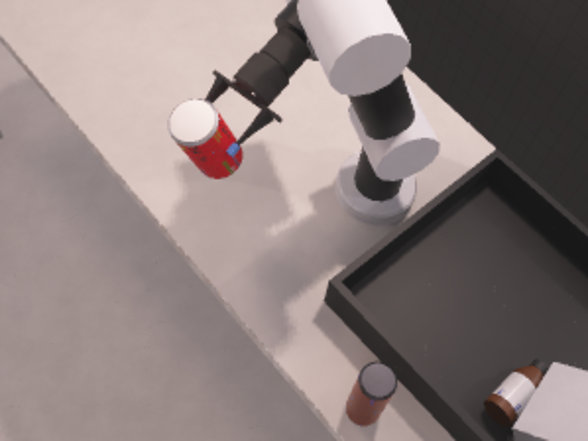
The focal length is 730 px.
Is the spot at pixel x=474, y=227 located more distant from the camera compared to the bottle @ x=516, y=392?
yes

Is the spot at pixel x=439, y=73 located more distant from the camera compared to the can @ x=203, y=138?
yes

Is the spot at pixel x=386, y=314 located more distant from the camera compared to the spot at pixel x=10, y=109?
no

